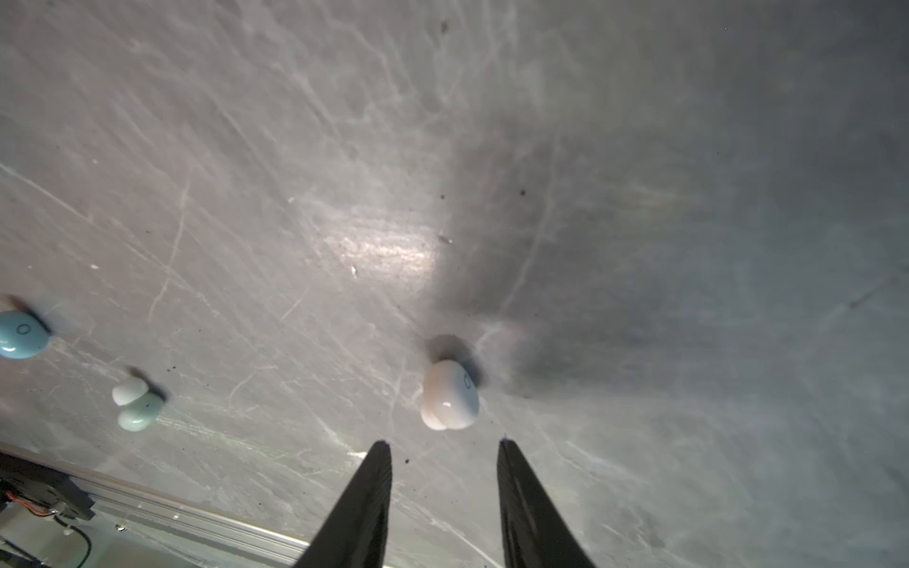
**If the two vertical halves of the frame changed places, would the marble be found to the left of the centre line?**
No

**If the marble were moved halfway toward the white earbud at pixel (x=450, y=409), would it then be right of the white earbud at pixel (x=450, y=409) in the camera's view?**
No

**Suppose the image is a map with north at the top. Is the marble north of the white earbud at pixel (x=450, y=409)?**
Yes

